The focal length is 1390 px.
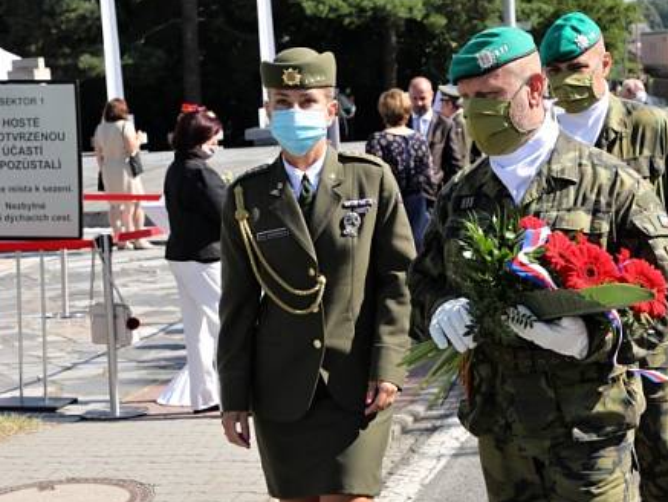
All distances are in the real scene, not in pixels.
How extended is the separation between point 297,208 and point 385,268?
344 mm

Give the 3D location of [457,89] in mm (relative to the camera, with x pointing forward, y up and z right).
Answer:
(3740, 436, 335)

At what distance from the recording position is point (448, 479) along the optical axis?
6.74 m

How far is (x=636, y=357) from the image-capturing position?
3594 mm

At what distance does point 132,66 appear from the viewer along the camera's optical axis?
146 feet

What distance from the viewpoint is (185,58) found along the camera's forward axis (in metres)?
45.7

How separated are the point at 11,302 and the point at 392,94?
522 cm

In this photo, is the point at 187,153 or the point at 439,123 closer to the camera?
the point at 187,153

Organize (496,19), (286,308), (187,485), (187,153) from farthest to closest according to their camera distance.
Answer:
(496,19) → (187,153) → (187,485) → (286,308)

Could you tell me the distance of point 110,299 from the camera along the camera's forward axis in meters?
8.27

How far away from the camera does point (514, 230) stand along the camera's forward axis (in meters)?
3.53

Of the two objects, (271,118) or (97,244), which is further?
(97,244)

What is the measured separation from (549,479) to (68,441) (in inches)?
175

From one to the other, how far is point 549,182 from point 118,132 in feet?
45.0

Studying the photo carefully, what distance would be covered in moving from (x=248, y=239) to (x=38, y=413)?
15.1ft

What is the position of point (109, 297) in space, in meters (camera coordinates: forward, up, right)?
(8.28, -0.27, -1.32)

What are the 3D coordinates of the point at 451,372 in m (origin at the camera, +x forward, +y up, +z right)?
(3.77, -0.33, 0.32)

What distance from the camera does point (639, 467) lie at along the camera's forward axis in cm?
456

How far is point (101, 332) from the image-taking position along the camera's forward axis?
837cm

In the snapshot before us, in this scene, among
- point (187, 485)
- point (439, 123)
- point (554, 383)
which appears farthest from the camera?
point (439, 123)

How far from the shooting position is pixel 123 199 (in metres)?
13.3

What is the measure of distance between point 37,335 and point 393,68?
125 ft
